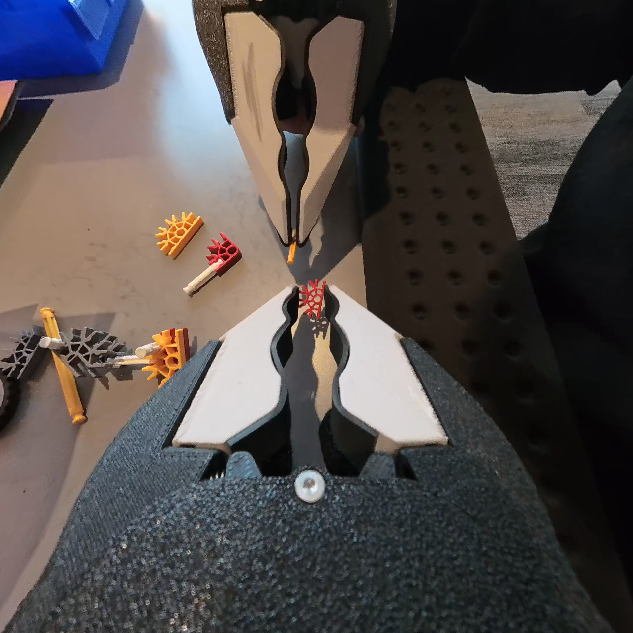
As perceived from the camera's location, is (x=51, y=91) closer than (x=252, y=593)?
No

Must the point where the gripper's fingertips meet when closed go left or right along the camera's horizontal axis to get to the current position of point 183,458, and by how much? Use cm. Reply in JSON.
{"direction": "left", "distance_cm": 3.0}

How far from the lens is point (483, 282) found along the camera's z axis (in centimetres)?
15.6

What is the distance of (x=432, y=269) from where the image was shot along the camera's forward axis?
15.9cm

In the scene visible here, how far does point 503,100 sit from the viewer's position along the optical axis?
1.250 meters

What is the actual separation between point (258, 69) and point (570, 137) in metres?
1.665

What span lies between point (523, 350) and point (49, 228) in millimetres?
344

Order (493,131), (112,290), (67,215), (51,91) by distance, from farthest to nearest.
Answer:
(493,131) > (51,91) > (67,215) > (112,290)

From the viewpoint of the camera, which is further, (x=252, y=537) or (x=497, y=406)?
(x=497, y=406)

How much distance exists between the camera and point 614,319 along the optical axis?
0.129 m

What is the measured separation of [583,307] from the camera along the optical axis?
14.1 cm

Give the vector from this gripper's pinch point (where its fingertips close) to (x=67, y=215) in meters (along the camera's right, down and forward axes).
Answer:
(-0.204, -0.067, 0.065)

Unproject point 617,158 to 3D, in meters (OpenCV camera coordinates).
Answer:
(0.153, -0.080, 0.135)

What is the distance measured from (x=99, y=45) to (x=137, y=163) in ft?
0.535

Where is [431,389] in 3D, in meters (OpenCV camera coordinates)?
(0.033, 0.021, 0.076)

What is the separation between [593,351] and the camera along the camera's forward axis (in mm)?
137

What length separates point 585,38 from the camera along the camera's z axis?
0.640 ft

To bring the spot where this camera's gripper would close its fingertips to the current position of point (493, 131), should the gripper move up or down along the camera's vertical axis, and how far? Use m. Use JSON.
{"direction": "up", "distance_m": 0.813}

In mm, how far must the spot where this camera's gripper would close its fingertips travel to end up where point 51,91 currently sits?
371

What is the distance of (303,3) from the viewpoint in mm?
125

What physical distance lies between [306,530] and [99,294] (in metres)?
0.218

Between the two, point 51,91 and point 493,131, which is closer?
point 51,91

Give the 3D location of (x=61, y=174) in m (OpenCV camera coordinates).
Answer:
(-0.224, -0.124, 0.233)

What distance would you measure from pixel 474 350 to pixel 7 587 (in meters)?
0.269

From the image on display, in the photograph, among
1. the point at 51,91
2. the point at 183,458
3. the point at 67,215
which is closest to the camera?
the point at 183,458

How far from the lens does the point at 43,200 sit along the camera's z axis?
8.80 inches

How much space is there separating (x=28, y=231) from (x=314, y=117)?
247 millimetres
